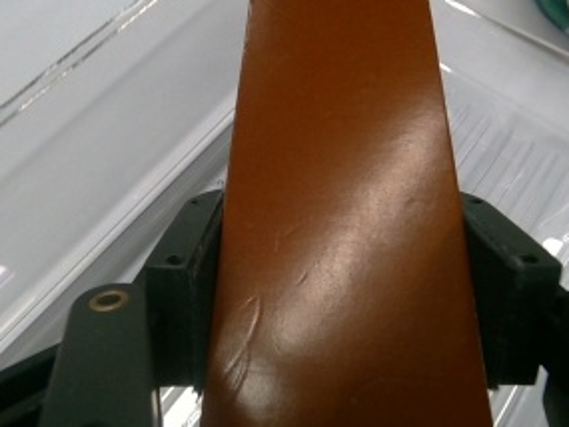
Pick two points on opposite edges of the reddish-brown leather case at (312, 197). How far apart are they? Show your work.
True size ≈ 4.5 cm
Edges: (226, 197), (458, 197)
Apparent size = 458 - 226 = 232 px
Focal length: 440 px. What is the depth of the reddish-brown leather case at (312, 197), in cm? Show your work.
Distance from the camera = focal length · true size / apparent size = 440 · 4.5 / 232 = 8.5 cm
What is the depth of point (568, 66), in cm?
20.1
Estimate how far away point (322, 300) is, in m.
0.08
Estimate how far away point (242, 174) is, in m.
0.09
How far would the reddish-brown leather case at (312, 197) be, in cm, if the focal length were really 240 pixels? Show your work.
Distance from the camera = focal length · true size / apparent size = 240 · 4.5 / 232 = 4.7 cm
